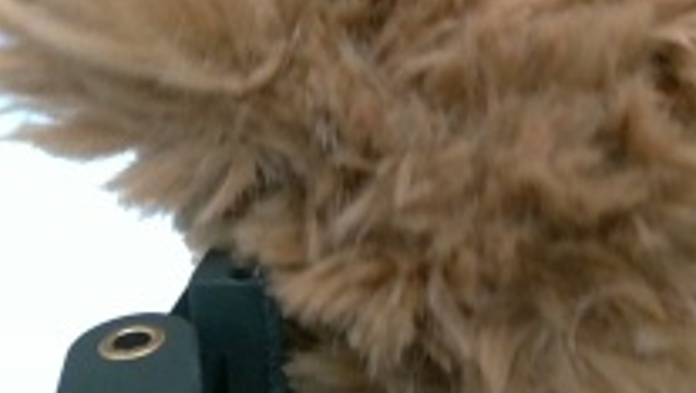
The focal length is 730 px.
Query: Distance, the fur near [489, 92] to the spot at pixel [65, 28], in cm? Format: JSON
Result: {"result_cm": 4.4}
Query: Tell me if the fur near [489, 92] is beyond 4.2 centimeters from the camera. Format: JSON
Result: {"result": true}
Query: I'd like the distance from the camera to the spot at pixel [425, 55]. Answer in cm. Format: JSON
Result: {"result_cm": 7.2}
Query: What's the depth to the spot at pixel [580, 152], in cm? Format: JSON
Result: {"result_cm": 6.9}
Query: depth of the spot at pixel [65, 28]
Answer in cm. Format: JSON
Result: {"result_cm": 7.9}
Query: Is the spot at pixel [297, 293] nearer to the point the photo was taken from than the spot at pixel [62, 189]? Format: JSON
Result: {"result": true}
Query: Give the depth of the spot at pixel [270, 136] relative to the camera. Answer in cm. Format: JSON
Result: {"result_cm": 7.8}
